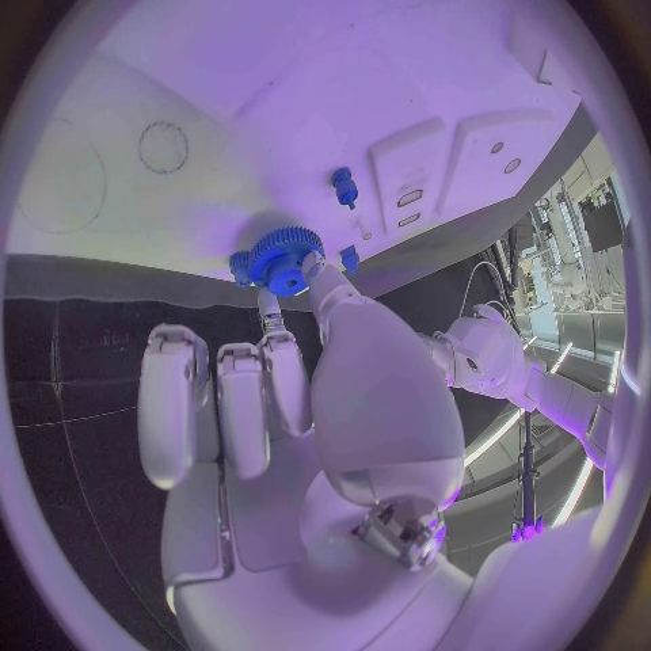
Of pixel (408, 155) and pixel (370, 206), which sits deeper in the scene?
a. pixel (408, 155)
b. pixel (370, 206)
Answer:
b
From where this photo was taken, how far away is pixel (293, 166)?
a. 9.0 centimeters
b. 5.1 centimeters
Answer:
a
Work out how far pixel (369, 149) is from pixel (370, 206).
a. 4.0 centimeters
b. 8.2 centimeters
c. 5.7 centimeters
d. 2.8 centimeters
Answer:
c
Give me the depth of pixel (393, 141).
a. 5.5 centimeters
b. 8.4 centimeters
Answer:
b
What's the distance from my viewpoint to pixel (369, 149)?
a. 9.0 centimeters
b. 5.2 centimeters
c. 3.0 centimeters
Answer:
a
